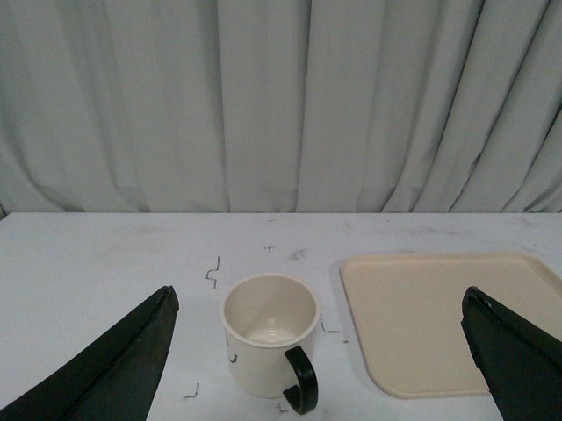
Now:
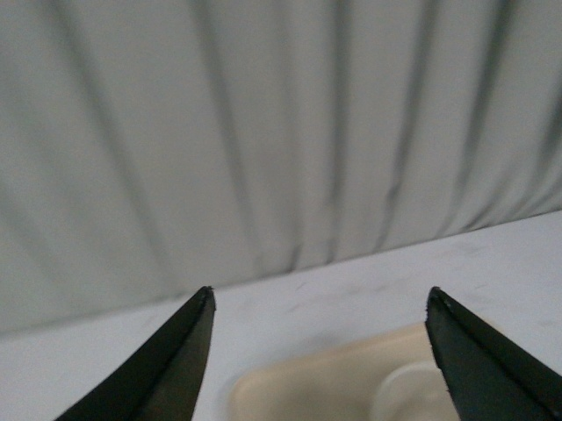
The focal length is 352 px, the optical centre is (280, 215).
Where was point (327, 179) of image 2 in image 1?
[437, 130]
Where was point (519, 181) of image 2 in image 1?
out of view
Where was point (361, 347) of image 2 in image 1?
[436, 262]
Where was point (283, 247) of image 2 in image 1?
[386, 181]
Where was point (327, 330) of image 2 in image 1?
[410, 248]
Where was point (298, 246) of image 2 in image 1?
[397, 183]
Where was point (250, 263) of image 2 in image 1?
[359, 188]
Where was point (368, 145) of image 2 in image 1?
[476, 107]
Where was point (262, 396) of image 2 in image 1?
[362, 274]
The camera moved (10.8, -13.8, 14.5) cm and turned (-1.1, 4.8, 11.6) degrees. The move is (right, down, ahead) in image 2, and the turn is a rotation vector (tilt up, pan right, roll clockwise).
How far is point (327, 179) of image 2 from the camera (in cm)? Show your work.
Same point in image 1: (437, 130)
Lens distortion: small
With the camera's turn undone = (437, 130) rotated by (1.1, -4.8, -11.6) degrees = (384, 99)
Parallax in y = 99 - 179 = -80 px
Pixels from centre = 99 - 215 = -116 px
Depth = (focal length × move down - pixels from centre × move ahead) / parallax = (352 × (-13.8) - (-116) × 14.5) / (-80) = (-4857.6 - (-1682)) / (-80) = -3175.6 / (-80) = 39.7 cm
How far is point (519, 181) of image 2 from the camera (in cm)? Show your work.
Same point in image 1: out of view, so can't triangulate
Depth ≈ 46.6 cm
